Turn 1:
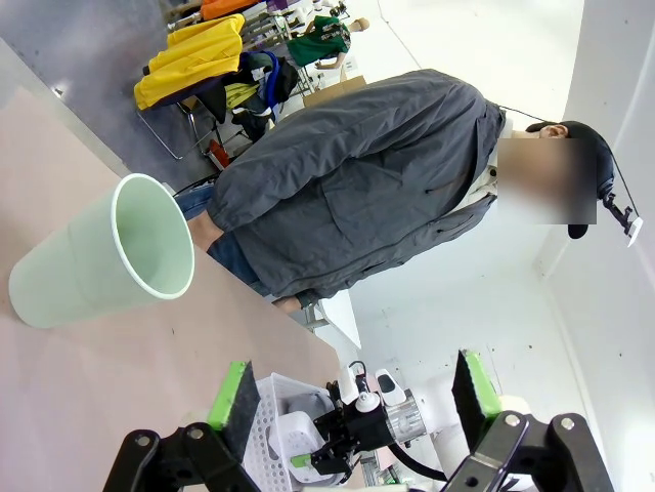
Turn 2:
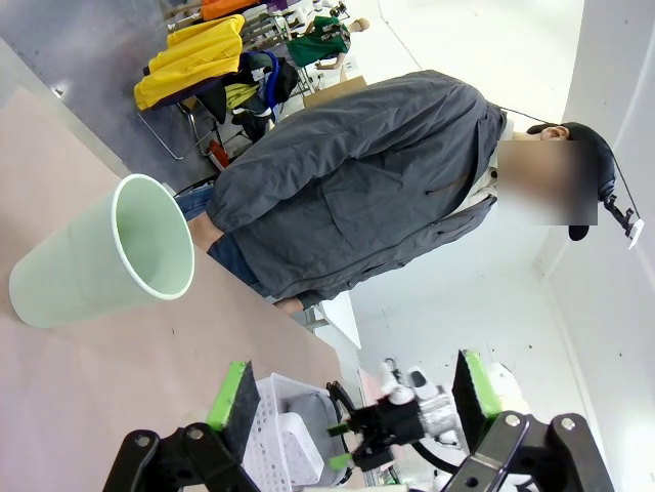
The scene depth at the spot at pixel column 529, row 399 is 2.9 metres.
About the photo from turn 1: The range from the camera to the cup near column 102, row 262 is 0.2 metres.
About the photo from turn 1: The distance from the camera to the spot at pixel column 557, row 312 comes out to 3.1 metres.
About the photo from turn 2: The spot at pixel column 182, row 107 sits 2.3 metres from the camera.
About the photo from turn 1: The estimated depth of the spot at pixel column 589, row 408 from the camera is 2.6 metres.
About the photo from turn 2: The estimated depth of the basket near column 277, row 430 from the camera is 0.5 metres.
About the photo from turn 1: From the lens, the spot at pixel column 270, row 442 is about 0.5 metres away.
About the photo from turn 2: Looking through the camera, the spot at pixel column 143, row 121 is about 1.8 metres away.
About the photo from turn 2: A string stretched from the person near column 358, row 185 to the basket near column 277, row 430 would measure 0.5 metres.
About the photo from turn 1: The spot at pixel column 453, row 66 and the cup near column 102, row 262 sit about 4.0 metres from each other.
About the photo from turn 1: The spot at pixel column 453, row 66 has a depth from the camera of 3.3 metres.
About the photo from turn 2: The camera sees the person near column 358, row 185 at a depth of 0.7 metres.
